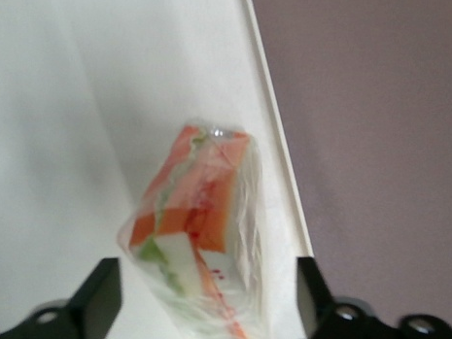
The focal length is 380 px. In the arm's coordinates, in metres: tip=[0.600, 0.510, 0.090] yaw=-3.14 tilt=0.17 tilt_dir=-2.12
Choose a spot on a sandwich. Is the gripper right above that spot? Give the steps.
Sandwich: pixel (201, 226)
Where the gripper would land: (211, 267)
Offset right in the picture ≈ -0.004 m
Offset up in the picture ≈ 0.019 m
Picture right, in the arm's axes = (cos(yaw), sin(yaw)) = (cos(-3.14), sin(-3.14)) = (-1.000, -0.002)
Picture up, in the arm's axes = (-sin(yaw), cos(yaw)) = (0.002, -1.000)
Move = offset right × picture right + offset up × picture up = -0.004 × (-1.000, -0.002) + 0.019 × (0.002, -1.000) = (0.004, -0.019) m
Goal = tip + move = (0.600, 0.510) + (0.004, -0.019) = (0.604, 0.491) m
Length of the move = √(0.004² + (-0.019)²) = 0.019 m
Lined up (within 0.02 m)? 0.019 < 0.02, so yes
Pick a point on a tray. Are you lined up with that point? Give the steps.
Tray: pixel (36, 50)
Where the gripper would land: (211, 267)
Offset right in the picture ≈ -0.111 m
Offset up in the picture ≈ 0.115 m
Picture right, in the arm's axes = (cos(yaw), sin(yaw)) = (cos(-3.14), sin(-3.14)) = (-1.000, -0.002)
Picture up, in the arm's axes = (-sin(yaw), cos(yaw)) = (0.002, -1.000)
Move = offset right × picture right + offset up × picture up = -0.111 × (-1.000, -0.002) + 0.115 × (0.002, -1.000) = (0.111, -0.115) m
Goal = tip + move = (0.600, 0.510) + (0.111, -0.115) = (0.711, 0.395) m
Length of the move = √(0.111² + (-0.115)²) = 0.160 m
Lined up (within 0.02 m)? 0.160 ≥ 0.02, so no
